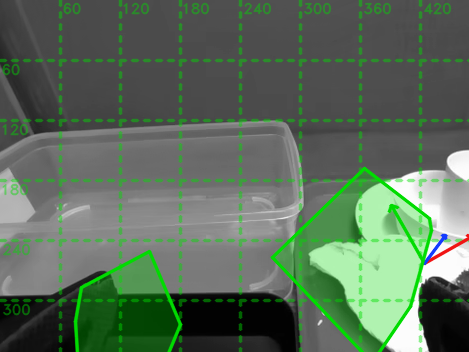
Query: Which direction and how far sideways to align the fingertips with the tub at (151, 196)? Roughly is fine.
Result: left by 6 inches
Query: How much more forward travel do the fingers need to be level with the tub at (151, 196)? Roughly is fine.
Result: 12 inches
